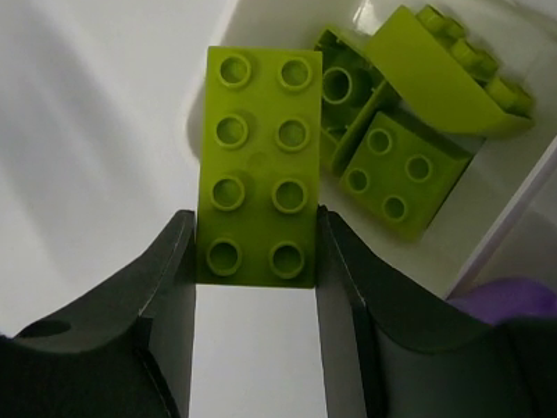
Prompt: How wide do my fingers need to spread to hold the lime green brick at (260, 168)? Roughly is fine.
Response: 3 centimeters

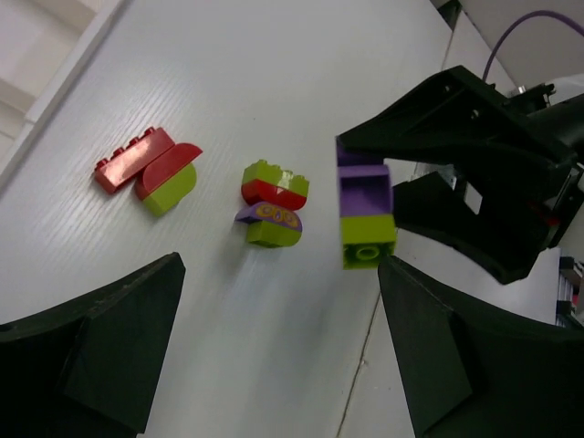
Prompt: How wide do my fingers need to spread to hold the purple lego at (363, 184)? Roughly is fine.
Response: 3 centimeters

